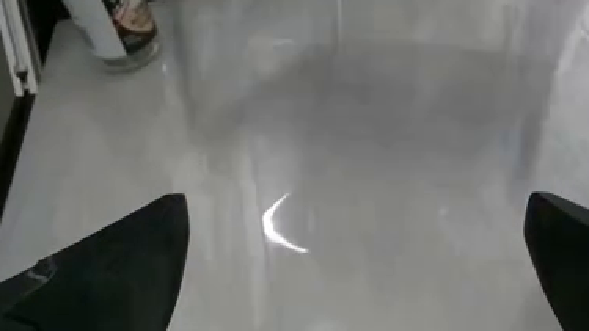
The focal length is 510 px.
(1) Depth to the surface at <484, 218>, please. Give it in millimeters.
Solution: The camera is 284 millimeters from the surface at <484, 218>.
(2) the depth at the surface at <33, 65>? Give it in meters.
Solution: Around 0.440 meters.
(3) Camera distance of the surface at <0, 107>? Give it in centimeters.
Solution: Roughly 42.6 centimeters.
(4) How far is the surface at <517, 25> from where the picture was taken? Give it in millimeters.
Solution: I'd estimate 389 millimeters.
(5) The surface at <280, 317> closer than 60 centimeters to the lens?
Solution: yes
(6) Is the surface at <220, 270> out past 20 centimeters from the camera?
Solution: yes
